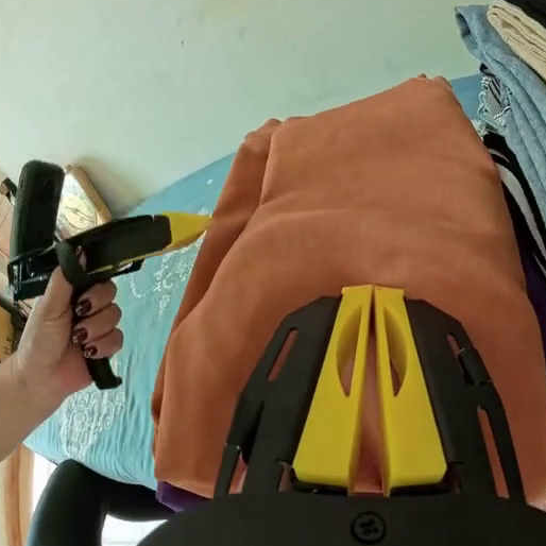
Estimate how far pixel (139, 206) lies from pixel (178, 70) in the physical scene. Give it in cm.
Around 69.3 cm.

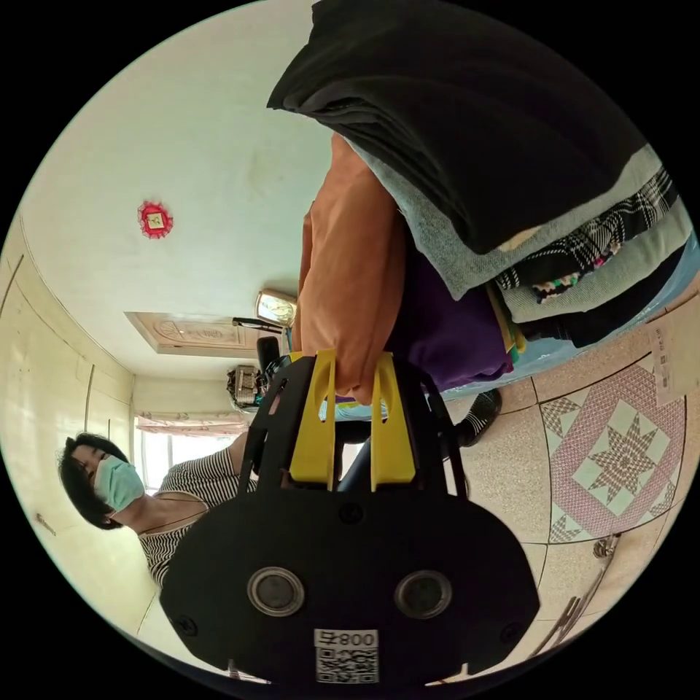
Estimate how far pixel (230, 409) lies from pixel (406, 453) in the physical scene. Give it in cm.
Around 455.9 cm.

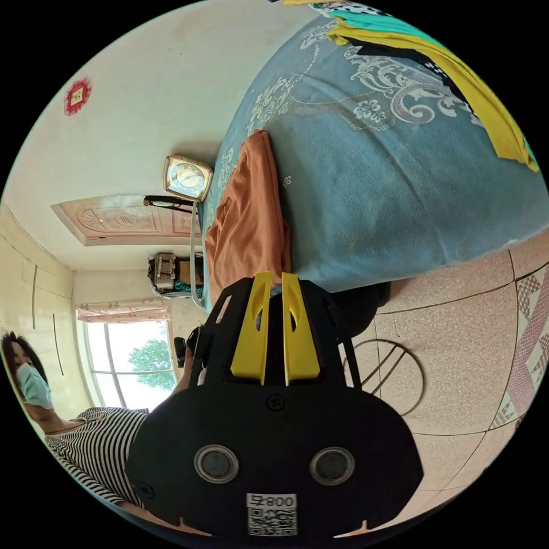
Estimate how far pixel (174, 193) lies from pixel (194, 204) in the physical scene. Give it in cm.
Around 23.2 cm.

